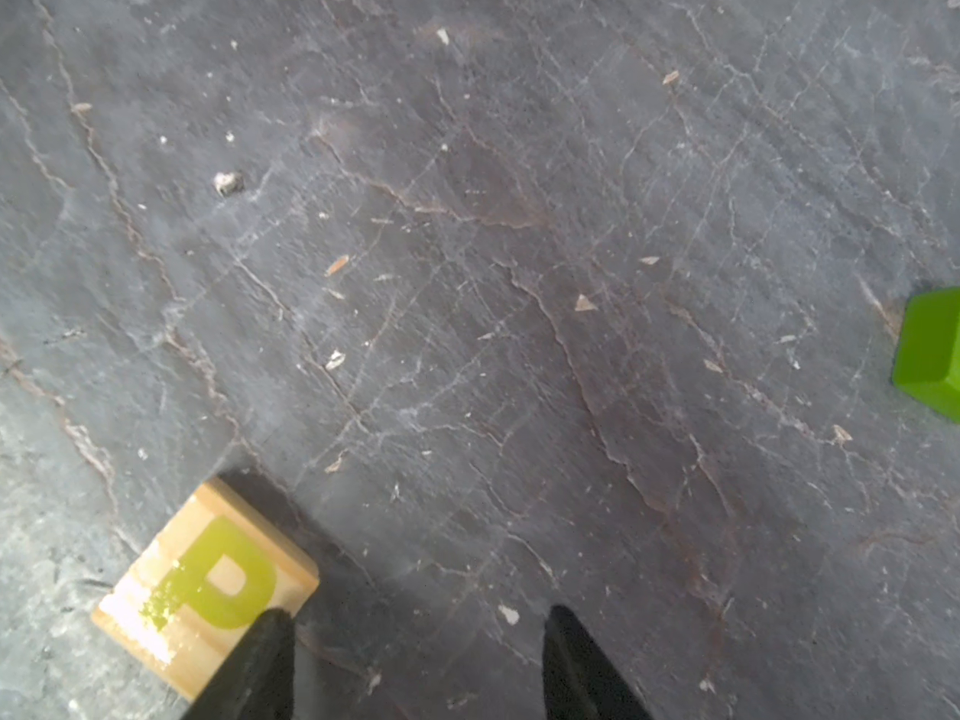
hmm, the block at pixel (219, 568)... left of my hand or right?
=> left
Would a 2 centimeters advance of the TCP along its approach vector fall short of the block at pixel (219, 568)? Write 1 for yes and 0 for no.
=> 0
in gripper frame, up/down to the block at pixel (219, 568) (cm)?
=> 1.0 up
